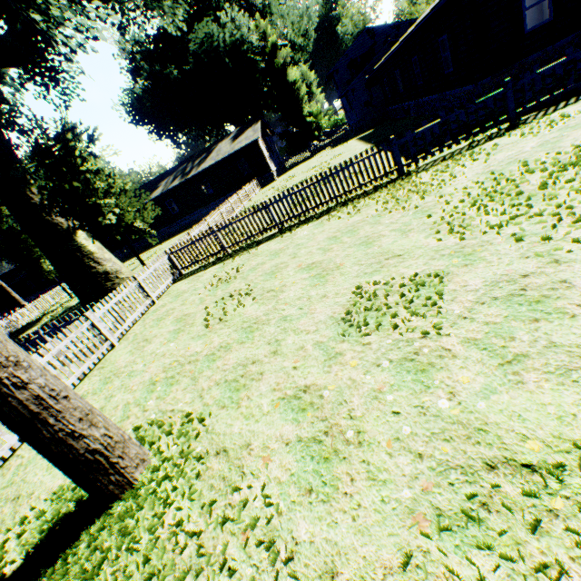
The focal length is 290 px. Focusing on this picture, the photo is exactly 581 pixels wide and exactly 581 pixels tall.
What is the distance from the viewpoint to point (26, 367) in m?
3.14

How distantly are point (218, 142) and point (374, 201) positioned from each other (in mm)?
31286

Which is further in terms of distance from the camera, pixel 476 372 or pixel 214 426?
pixel 214 426

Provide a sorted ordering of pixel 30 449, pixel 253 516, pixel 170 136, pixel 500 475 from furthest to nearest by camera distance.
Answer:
pixel 170 136 > pixel 30 449 > pixel 253 516 > pixel 500 475

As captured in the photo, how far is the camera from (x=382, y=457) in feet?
8.67

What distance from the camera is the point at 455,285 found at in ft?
13.6

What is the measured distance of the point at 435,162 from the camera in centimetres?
977

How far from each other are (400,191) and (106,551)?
9754 mm

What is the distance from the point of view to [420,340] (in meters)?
3.58

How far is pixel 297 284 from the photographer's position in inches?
261

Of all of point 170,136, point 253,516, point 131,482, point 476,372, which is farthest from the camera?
point 170,136

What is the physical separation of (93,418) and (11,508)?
9.44 feet

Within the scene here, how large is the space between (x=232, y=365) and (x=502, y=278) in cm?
425

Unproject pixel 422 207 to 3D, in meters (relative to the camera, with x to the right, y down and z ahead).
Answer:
(3.20, -2.01, 7.03)

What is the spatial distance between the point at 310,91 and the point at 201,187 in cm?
5180

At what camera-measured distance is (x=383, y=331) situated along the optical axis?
4.02 metres

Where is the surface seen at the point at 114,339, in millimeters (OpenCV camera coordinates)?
(-5367, 1512, 8875)

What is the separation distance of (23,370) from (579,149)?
9611 mm

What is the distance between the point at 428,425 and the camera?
2693mm

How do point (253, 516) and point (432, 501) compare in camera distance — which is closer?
point (432, 501)

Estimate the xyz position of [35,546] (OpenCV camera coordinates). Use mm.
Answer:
(-3143, 3166, 3586)

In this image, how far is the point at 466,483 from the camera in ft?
7.24

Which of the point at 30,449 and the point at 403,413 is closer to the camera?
the point at 403,413
